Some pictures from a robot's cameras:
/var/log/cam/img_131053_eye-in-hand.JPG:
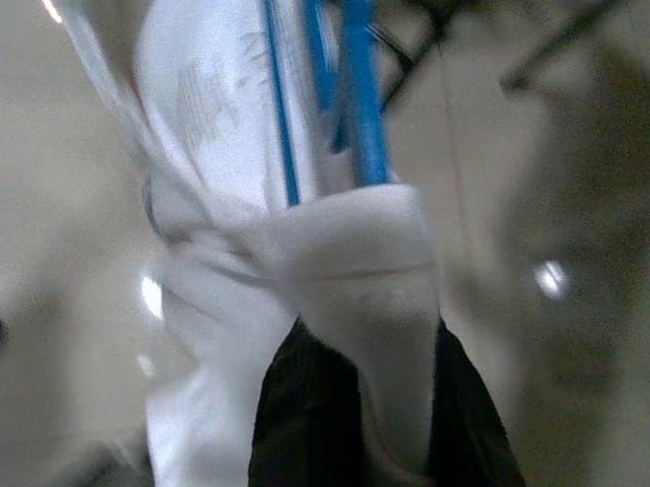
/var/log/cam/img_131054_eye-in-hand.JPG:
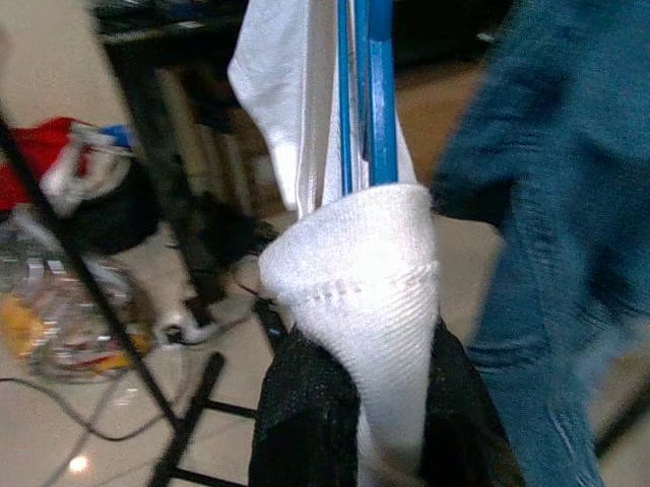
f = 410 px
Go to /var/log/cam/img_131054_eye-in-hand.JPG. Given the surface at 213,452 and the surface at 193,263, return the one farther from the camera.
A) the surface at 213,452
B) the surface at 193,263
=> B
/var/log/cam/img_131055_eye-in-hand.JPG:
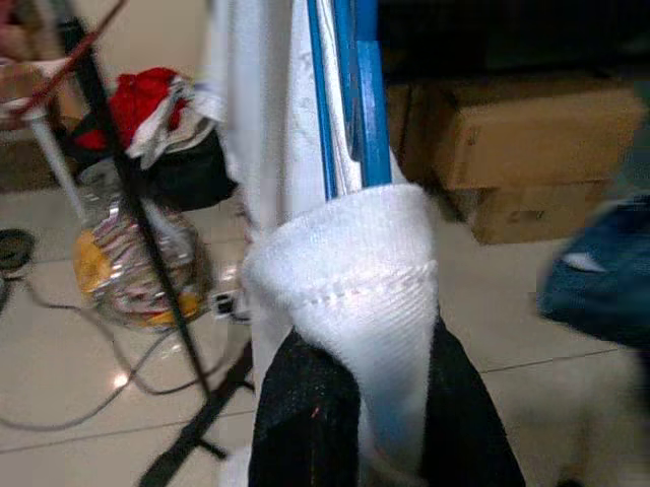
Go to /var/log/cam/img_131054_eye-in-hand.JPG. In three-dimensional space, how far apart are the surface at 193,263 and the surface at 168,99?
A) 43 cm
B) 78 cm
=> A
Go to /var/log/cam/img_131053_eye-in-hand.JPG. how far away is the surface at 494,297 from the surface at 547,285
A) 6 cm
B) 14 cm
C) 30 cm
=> B
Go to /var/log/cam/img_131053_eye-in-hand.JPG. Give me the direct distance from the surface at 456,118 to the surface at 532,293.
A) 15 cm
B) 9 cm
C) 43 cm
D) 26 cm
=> C
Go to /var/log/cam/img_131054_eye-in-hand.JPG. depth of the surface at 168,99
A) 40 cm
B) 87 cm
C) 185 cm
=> B
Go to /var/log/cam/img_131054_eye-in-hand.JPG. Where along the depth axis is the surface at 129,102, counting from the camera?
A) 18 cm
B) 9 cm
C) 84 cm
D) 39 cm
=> C
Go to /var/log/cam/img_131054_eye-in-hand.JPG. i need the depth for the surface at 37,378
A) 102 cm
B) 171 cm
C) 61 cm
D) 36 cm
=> A
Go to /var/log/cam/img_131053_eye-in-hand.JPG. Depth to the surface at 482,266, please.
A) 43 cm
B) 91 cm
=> B
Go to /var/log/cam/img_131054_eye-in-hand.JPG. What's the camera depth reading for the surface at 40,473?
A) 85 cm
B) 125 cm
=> A
